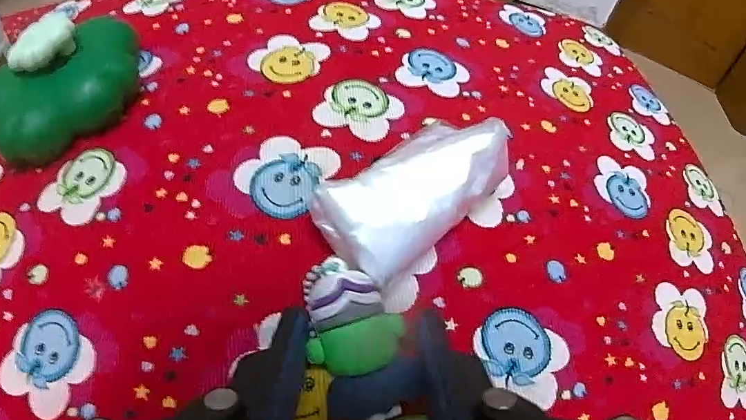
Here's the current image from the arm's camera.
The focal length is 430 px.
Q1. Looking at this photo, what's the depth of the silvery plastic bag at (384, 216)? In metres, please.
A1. It's about 0.13 metres away.

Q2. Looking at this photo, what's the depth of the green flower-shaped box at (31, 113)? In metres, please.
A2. It's about 0.14 metres away.

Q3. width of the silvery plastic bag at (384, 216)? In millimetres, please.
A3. About 32 millimetres, judging by the image.

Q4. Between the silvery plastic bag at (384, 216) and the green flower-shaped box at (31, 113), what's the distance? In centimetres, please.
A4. approx 15 centimetres

